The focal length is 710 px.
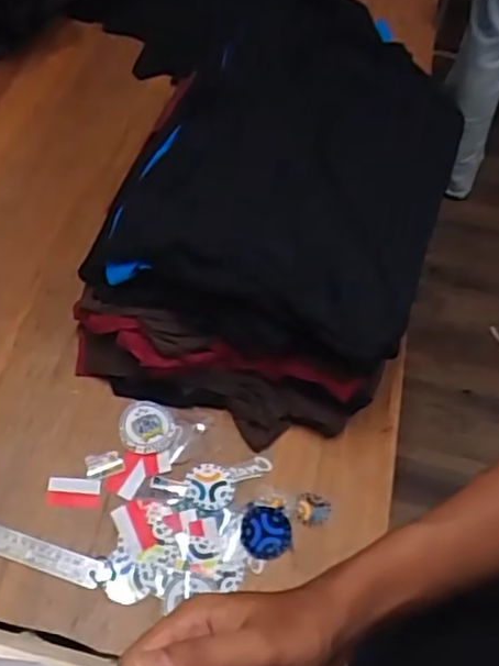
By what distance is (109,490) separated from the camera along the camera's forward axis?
0.77 meters

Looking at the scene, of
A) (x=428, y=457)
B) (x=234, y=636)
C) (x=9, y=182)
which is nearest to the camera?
(x=234, y=636)

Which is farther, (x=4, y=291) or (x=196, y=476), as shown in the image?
(x=4, y=291)

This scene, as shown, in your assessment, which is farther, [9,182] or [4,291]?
[9,182]

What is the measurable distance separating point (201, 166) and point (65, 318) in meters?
0.25

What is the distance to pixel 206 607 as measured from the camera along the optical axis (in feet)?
1.26

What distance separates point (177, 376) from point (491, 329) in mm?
1345

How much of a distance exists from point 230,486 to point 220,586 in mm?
107

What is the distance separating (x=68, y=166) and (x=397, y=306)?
532mm

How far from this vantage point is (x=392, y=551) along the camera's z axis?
0.43m

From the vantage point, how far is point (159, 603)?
711 mm

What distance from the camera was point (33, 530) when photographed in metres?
0.75

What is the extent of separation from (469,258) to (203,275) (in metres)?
1.49

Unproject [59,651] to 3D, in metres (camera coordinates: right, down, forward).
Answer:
(-0.148, 0.248, 0.541)

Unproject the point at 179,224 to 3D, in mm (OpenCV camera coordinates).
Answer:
(-78, -119, 792)

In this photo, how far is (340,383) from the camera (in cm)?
78.2

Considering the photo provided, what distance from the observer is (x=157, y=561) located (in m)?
0.73

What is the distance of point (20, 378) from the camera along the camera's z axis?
0.83 meters

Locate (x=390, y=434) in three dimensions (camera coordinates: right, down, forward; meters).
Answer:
(0.165, 0.120, 0.841)

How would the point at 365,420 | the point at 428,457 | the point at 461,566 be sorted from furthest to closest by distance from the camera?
the point at 428,457, the point at 365,420, the point at 461,566

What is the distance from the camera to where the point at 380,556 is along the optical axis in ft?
1.40

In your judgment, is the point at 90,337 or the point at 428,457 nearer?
the point at 90,337

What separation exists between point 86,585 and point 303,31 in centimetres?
79.3
